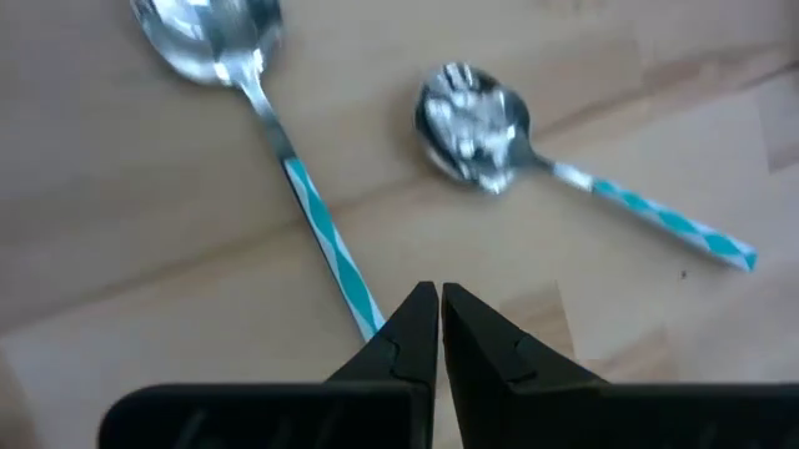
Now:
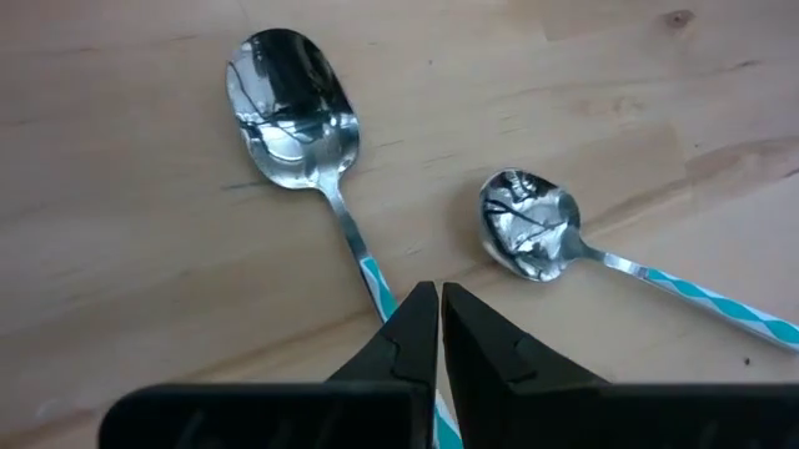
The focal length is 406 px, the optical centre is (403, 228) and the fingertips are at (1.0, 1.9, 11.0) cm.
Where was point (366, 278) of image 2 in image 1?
[295, 186]
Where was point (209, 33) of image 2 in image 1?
out of view
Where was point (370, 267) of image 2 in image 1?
[299, 174]
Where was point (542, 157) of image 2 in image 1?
[493, 56]
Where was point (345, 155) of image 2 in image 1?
[261, 38]
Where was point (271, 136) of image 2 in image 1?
[167, 8]
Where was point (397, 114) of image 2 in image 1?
out of view
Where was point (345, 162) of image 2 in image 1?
[262, 48]
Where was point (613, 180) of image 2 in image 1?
[568, 85]
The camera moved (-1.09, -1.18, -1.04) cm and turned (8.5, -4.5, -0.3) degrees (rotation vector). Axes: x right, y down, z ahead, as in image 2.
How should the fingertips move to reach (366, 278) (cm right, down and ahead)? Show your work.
In image 1: (295, 186)
Lens distortion: small
With the camera's turn undone = (295, 186) rotated by (-8.5, 4.5, 0.3) degrees = (329, 246)
Disparity in x = 329 − 366 = -37 px
Pixels from centre = 329 − 403 = -74 px
Depth = (focal length × move right − pixels from centre × move ahead) / disparity = (406 × (-1.09) − (-74) × (-1.04)) / (-37) = (-442.54 − 76.96) / (-37) = -519.5 / (-37) = 14.0 cm
Right of the camera = (x − centre x) × depth / focal length = (366 − 403) × 14.0 / 406 = -1.3 cm
Down from the camera = (y − centre y) × depth / focal length = (278 − 228) × 14.0 / 406 = 1.7 cm
Offset = (right, down, depth) − fingertips = (-1.3, 1.7, 14.0) − (1.0, 1.9, 11.0) = (-2.3, -0.2, 3.0) cm
Would the fingertips close on that exact spot? no
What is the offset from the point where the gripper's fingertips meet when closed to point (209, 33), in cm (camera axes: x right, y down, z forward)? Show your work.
In image 1: out of view, so can't triangulate
Depth ≈ 13.1 cm
Right of the camera = (x − centre x) × depth / focal length = (209 − 403) × 13.1 / 406 = -6.3 cm
Down from the camera = (y − centre y) × depth / focal length = (33 − 228) × 13.1 / 406 = -6.3 cm
Offset = (right, down, depth) − fingertips = (-6.3, -6.3, 13.1) − (1.0, 1.9, 11.0) = (-7.3, -8.2, 2.1) cm
Would the fingertips close on that exact spot? no
